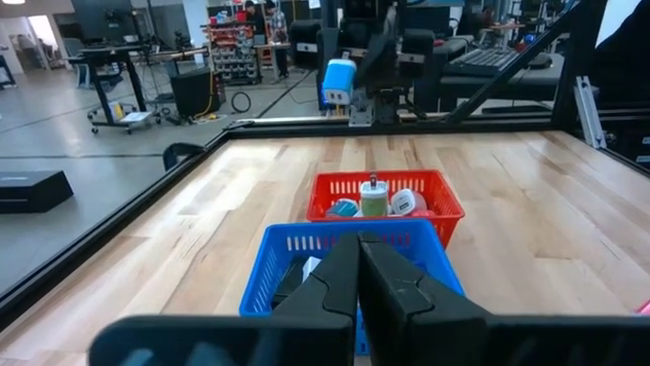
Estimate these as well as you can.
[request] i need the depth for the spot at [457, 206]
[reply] 0.324 m
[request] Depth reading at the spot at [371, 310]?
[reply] 0.083 m
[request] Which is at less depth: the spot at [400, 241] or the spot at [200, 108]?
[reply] the spot at [400, 241]
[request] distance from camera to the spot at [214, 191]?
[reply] 0.528 m
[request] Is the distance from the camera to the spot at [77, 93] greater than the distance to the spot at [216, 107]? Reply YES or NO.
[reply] YES
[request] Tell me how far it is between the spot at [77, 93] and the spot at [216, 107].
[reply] 2.633 m
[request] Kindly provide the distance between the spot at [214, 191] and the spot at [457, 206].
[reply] 0.368 m
